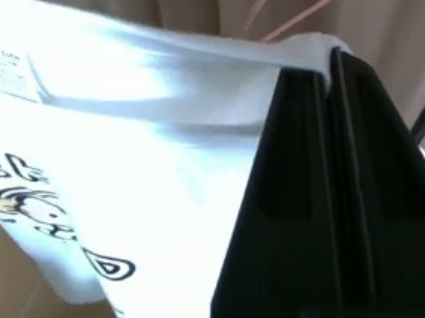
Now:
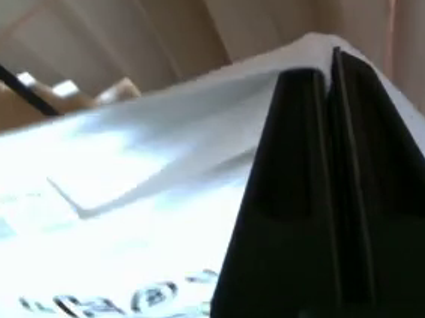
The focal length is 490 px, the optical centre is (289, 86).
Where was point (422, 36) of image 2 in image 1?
[404, 66]
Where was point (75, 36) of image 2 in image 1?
out of view
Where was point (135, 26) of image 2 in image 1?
out of view
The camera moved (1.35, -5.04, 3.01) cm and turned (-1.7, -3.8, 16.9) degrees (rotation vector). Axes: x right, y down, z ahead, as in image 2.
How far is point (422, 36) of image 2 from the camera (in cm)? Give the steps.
Same point in image 1: (404, 66)
Lens distortion: small
Corrected for the turn = (404, 66) rotated by (1.7, 3.8, -16.9) degrees = (426, 13)
Parallax in y = 13 − 36 = -23 px
Pixels from centre = 13 − 86 = -73 px
Depth = (focal length × move down − pixels from centre × move ahead) / parallax = (490 × (-5.04) − (-73) × 3.01) / (-23) = (-2469.6 − (-219.73)) / (-23) = -2249.87 / (-23) = 97.8 cm
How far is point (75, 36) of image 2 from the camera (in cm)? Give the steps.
Same point in image 1: out of view, so can't triangulate
Depth ≈ 125.6 cm
